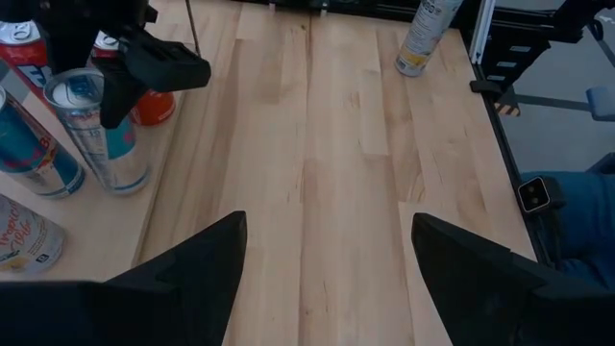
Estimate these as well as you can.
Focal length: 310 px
Quick one: depth of the surface at (498, 13)?
A) 1441 millimetres
B) 695 millimetres
C) 2988 millimetres
B
For this photo, is the surface at (72, 45) or the surface at (289, 233) closer to the camera?
A) the surface at (72, 45)
B) the surface at (289, 233)
A
What's the z-distance of the surface at (94, 16) from the camera?
A) 54 millimetres
B) 109 millimetres
C) 26 millimetres
D) 223 millimetres
D
Is the surface at (541, 160) or is the surface at (71, 203) the farther one from the camera?
A) the surface at (541, 160)
B) the surface at (71, 203)
A
What's the range from the camera to the surface at (346, 210)?
A) 648 millimetres
B) 441 millimetres
B
How far is the surface at (541, 160) to the surface at (346, 210)?
A) 3054 millimetres
B) 1587 millimetres
B
